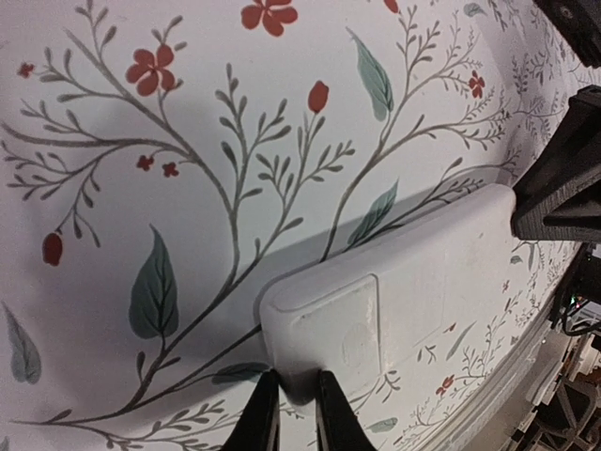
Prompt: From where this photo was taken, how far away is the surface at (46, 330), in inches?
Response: Approx. 2.5 in

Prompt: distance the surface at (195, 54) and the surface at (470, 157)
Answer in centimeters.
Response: Approx. 12.3 cm

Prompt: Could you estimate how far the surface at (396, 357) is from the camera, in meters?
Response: Approx. 0.112 m

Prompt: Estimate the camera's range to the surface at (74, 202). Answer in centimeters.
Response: Approx. 6.4 cm

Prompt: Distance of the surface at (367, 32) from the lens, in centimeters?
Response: Approx. 9.1 cm

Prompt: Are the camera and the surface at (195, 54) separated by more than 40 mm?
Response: Yes

